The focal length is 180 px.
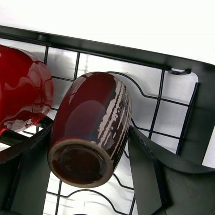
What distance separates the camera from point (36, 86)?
155 millimetres

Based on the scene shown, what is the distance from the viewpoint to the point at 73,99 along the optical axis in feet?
0.405

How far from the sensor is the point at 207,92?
0.154 meters

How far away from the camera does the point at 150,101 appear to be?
191 millimetres

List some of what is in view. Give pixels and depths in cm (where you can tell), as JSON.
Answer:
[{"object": "tan cup", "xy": [91, 121], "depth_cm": 10.9}, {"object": "rack wires", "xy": [207, 103]}]

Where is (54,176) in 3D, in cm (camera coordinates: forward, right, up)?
(23.5, -7.3, -9.5)

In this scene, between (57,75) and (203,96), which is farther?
(57,75)

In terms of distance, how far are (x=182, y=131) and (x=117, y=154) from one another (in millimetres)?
105

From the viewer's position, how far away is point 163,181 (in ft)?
0.220

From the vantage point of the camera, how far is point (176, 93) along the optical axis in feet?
0.611

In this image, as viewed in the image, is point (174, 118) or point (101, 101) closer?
point (101, 101)

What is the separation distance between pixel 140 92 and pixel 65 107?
3.65 inches

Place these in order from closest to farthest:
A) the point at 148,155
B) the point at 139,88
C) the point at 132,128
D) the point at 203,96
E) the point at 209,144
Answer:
the point at 148,155
the point at 132,128
the point at 203,96
the point at 139,88
the point at 209,144

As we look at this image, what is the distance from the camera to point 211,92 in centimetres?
14.9

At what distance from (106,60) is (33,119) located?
0.095m

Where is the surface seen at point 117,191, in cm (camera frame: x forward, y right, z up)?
(22.9, 1.3, -11.1)

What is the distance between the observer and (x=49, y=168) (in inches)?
4.45
